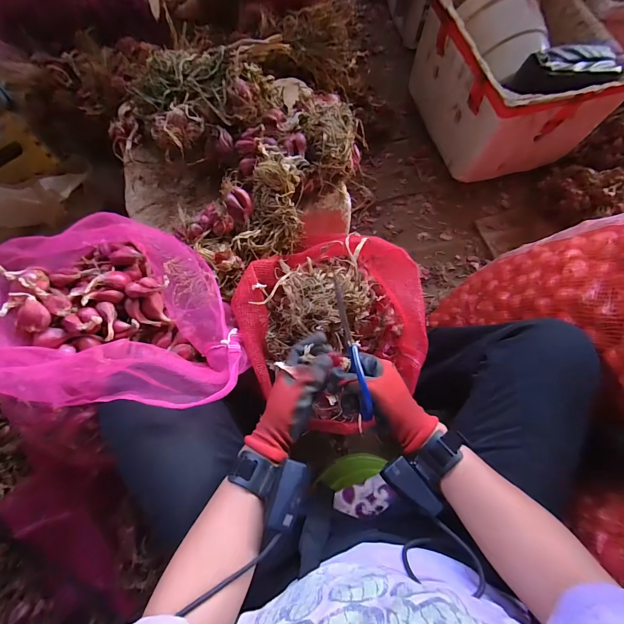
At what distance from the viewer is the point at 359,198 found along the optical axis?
1.104 meters

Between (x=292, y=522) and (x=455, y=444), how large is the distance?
205 mm

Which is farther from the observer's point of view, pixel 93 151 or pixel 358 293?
pixel 93 151

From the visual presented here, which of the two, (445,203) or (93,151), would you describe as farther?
(445,203)

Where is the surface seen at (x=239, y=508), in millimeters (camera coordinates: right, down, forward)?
(-79, 218, 358)

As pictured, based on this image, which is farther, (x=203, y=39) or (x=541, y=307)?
(x=203, y=39)

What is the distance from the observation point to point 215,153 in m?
0.628

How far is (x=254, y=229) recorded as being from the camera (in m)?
0.590

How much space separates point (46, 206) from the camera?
0.772 m

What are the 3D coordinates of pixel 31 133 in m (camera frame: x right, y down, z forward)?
(-0.726, -0.461, 0.842)

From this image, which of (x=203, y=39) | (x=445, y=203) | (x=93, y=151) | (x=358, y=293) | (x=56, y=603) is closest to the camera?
(x=358, y=293)

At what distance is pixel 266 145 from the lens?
58.6 cm

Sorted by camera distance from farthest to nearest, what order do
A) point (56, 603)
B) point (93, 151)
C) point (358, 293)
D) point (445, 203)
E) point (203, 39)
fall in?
point (445, 203), point (93, 151), point (203, 39), point (56, 603), point (358, 293)

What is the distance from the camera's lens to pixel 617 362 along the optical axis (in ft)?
1.430

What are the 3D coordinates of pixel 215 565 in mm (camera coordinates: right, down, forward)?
(-97, 254, 323)

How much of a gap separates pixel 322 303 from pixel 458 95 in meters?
0.900

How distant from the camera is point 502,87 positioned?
824mm

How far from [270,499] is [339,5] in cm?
102.8

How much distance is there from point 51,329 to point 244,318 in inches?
10.39

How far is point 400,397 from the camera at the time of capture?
0.410 metres

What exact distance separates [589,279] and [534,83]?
65.9 centimetres

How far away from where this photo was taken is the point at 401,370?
0.547 meters

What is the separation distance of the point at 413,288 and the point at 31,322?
55.0 centimetres
